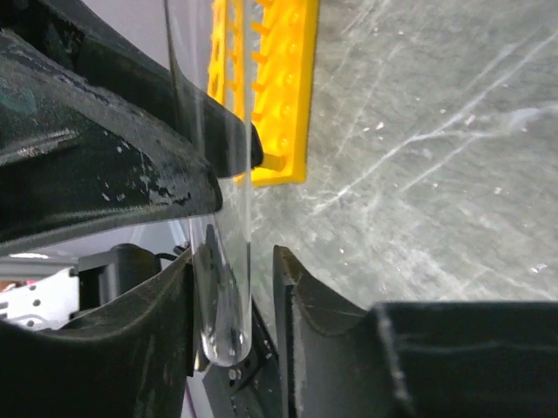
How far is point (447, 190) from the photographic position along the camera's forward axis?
0.248 meters

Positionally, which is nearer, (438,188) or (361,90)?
(438,188)

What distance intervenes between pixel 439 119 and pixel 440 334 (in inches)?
9.97

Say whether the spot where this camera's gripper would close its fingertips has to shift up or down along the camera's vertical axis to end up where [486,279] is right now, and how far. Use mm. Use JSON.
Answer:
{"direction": "down", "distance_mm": 23}

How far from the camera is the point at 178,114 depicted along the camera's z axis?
94 mm

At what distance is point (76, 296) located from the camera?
12.50 inches

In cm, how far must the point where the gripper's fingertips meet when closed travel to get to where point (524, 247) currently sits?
16.0

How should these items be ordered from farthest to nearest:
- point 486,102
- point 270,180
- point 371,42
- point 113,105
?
point 270,180 > point 371,42 > point 486,102 > point 113,105

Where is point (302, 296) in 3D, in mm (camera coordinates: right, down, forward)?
(6, 21, 92)

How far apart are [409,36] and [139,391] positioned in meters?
0.297

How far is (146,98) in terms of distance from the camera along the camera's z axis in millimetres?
97

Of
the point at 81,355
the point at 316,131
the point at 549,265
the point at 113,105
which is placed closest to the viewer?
the point at 81,355

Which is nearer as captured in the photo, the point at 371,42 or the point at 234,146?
the point at 234,146

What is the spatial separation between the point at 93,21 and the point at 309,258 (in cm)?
26.3

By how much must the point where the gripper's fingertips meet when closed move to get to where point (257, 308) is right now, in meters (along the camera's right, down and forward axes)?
(-0.007, 0.083, 0.234)

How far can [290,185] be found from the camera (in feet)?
1.207

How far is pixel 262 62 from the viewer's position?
0.402 m

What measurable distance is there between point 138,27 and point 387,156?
1.221ft

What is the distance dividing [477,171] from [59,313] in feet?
1.094

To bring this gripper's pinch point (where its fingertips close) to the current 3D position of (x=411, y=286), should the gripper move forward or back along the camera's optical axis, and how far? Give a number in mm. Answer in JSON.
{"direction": "forward", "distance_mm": 109}

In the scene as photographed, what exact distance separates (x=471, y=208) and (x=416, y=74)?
0.349 ft

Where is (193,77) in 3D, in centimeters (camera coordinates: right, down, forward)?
(-2.2, -3.3, 9.3)

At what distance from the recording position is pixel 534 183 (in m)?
0.211

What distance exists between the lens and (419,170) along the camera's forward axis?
26.5 cm

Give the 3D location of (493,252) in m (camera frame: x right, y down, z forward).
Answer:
(0.121, 0.025, 0.222)

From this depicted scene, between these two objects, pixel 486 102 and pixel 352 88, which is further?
pixel 352 88

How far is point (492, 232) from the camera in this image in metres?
0.224
